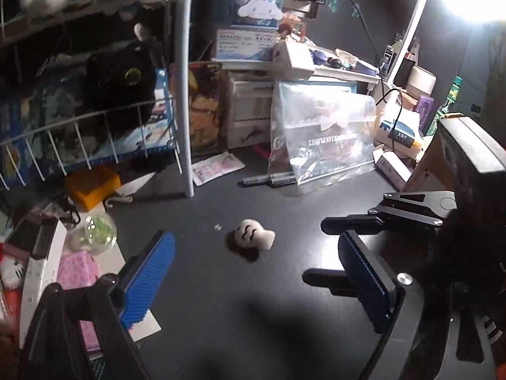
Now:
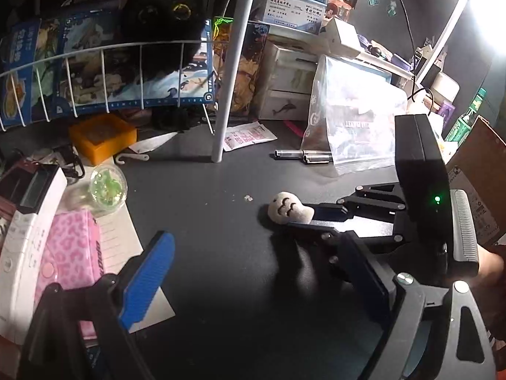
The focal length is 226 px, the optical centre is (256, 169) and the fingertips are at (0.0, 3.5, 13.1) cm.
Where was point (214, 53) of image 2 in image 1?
[172, 100]
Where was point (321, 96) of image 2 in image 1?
[281, 121]
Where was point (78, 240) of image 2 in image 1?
[81, 276]
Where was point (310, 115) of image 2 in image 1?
[273, 140]
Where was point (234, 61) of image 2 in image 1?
[183, 110]
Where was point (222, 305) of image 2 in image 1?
[200, 320]
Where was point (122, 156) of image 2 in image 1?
[110, 200]
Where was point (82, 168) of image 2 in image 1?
[78, 214]
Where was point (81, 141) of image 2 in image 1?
[74, 191]
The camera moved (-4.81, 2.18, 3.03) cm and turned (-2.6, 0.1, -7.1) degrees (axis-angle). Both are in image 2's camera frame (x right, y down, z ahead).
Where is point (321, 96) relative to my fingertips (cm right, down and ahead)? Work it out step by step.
Same point in image 1: (281, 121)
Lens distortion: too large to triangulate
Depth ≈ 30.0 cm
Right of the camera ≈ 9.1 cm
Down from the camera ≈ -10.4 cm
From the fingertips = (right, down, depth) - fingertips = (9.1, -10.4, 30.0) - (0.0, 3.5, 13.1) = (9.1, -13.9, 16.9) cm
Between the fingers? no
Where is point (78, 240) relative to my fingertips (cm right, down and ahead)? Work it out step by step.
Same point in image 1: (81, 276)
Lens distortion: too large to triangulate
Depth ≈ 13.1 cm
Right of the camera ≈ -14.2 cm
Down from the camera ≈ 5.7 cm
From the fingertips = (right, down, depth) - fingertips = (-14.2, 5.7, 13.1) - (0.0, 3.5, 13.1) = (-14.2, 2.2, 0.0) cm
Between the fingers? no
